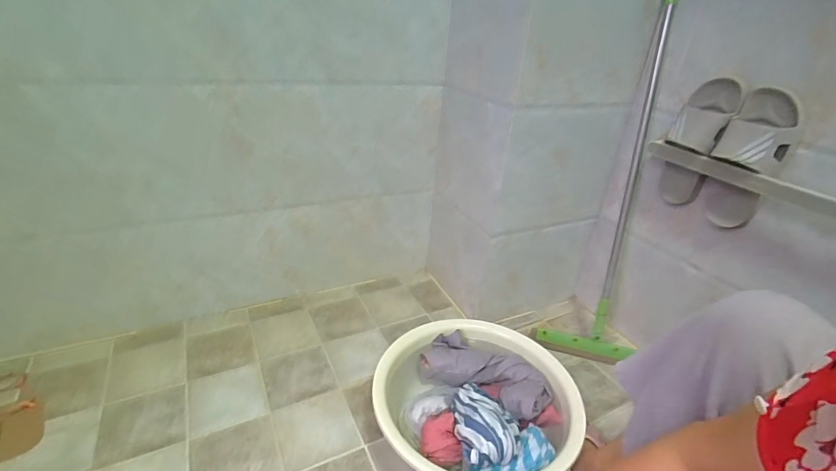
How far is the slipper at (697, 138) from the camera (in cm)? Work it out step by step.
Edges: (726, 76), (664, 201)
True size parallel to the image plane ≈ 28.8 cm
Size in the image = √((726 − 664)² + (201 − 76)²) = 140 px
Focal length ≈ 410 px
Depth = focal length × true size ÷ size in the image = 410 × 28.8 ÷ 140 = 84.3 cm
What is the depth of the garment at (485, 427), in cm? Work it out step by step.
Edges: (474, 383), (474, 470)
True size parallel to the image plane ≈ 15.5 cm
Size in the image = 470 − 383 = 87 px
Depth = focal length × true size ÷ size in the image = 410 × 15.5 ÷ 87 = 73.0 cm
